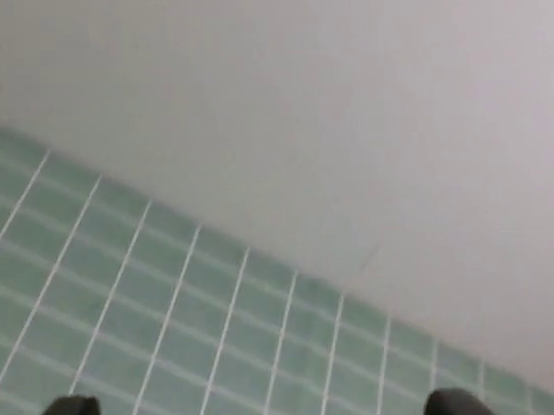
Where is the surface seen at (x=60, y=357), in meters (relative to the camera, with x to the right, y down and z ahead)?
(-0.155, 0.107, 0.656)

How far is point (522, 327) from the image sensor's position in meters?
0.808

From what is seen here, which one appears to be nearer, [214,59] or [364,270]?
[214,59]

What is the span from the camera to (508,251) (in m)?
0.753

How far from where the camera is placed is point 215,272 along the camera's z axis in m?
0.775

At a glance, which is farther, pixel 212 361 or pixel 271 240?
pixel 271 240

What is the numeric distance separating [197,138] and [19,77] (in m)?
0.147

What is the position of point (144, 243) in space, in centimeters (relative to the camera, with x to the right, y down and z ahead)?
(-10.9, 3.0, 76.2)

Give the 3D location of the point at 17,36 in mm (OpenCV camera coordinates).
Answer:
(-196, -130, 696)

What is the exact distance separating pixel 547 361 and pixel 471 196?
0.662 feet

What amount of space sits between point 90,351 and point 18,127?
0.683ft

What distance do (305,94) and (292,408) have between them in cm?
24.1

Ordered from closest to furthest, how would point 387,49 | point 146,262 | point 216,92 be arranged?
point 387,49 < point 216,92 < point 146,262

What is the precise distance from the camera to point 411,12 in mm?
624

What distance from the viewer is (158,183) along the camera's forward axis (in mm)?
772

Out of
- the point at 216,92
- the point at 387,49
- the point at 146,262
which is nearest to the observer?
the point at 387,49

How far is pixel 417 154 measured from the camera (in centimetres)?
70.2

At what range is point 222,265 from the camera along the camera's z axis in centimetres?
78.4

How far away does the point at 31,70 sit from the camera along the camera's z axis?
0.715 metres

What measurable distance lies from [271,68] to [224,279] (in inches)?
7.65

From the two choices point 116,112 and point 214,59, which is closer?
point 214,59

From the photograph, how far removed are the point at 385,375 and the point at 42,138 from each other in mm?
348

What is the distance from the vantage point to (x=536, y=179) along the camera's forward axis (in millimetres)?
699
